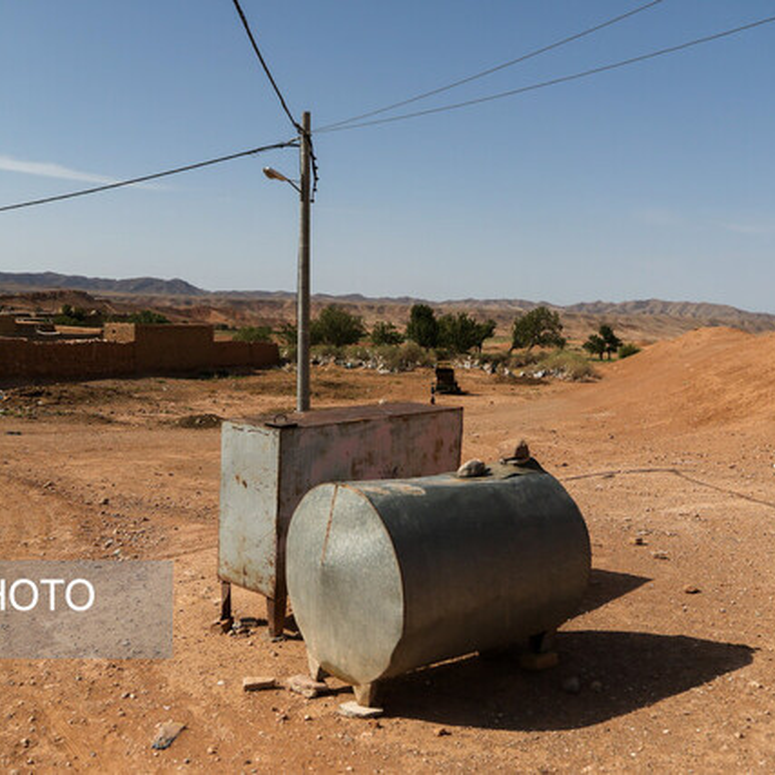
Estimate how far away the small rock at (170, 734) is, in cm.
472.3
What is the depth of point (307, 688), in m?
5.176
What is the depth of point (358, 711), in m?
4.801
